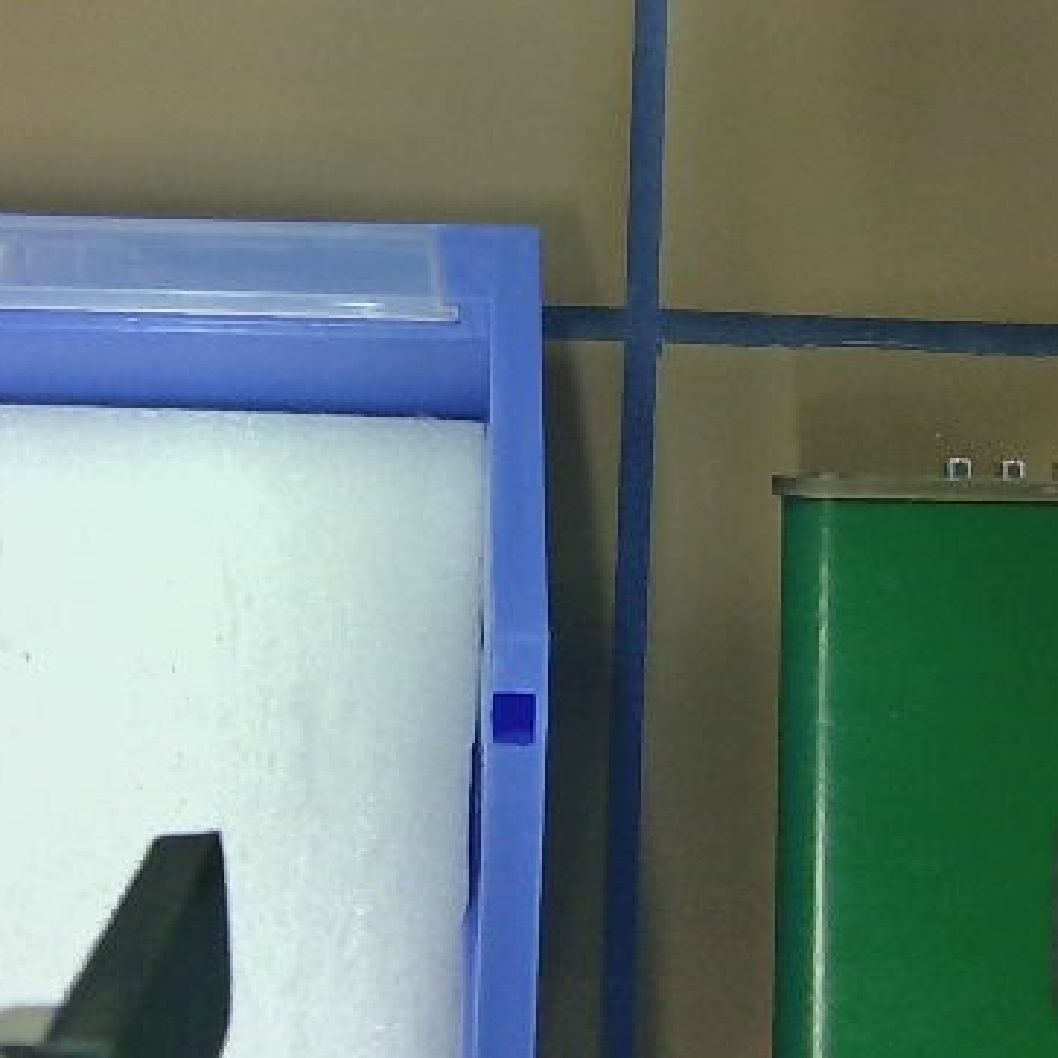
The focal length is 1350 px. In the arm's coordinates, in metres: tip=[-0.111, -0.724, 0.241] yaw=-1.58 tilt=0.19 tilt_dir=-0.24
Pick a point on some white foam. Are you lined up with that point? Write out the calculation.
White foam: pixel (138, 625)
Where the gripper would land: (540, 624)
Error right in the picture: about -0.111 m
Error up in the picture: about 0.006 m
Picture right, in the arm's axes = (cos(yaw), sin(yaw)) = (cos(-1.58), sin(-1.58)) = (-0.009, -1.000)
Picture up, in the arm's axes = (-sin(yaw), cos(yaw)) = (1.000, -0.009)
Move = error right * picture right + error up * picture up = -0.111 * (-0.009, -1.000) + 0.006 * (1.000, -0.009) = (0.007, 0.111) m
Target = tip + move = (-0.111, -0.724) + (0.007, 0.111) = (-0.104, -0.613) m
Length of the move = sqrt(0.007^2 + 0.111^2) = 0.111 m
Lined up (within 0.02 m)? 0.111 >= 0.02, so no
